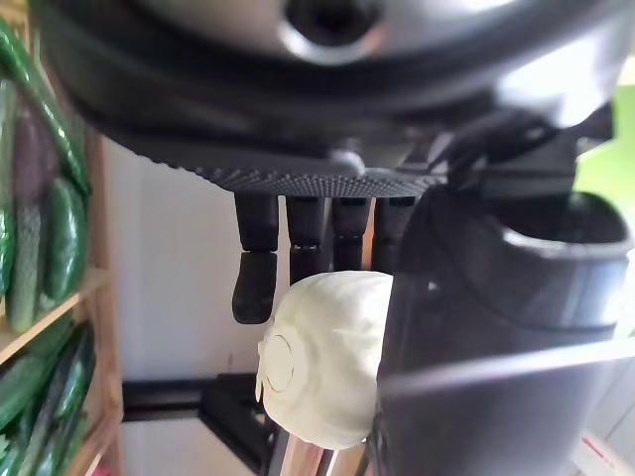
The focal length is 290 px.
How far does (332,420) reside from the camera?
0.089 m

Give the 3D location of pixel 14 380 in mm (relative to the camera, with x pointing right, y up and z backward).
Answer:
(-417, -166, -379)

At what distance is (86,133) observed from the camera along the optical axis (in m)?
0.463

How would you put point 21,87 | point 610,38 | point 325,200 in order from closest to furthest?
point 610,38 < point 325,200 < point 21,87

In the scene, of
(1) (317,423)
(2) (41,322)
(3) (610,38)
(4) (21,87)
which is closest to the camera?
(3) (610,38)

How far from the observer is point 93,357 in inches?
23.85

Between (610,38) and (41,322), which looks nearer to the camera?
(610,38)

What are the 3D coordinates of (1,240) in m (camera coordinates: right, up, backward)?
(-0.367, 0.016, -0.322)

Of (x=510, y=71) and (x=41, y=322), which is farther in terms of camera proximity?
(x=41, y=322)

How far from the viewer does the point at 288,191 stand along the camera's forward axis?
9.5 cm

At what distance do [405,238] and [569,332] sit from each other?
0.030 m

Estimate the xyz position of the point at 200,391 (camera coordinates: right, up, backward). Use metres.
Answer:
(-0.360, -0.379, -0.820)

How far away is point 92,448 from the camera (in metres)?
0.644

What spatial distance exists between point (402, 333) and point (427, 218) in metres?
0.024

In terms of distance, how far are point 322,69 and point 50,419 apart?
0.707m

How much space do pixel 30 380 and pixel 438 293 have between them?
1.886 feet

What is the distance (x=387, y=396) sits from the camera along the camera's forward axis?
6.6cm

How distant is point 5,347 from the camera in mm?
371

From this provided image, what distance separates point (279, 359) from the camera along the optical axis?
9.8 cm

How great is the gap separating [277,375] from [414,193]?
0.072 m

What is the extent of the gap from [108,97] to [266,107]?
2.4cm

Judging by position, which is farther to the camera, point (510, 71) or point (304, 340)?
point (304, 340)

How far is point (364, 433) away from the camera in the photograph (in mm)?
86
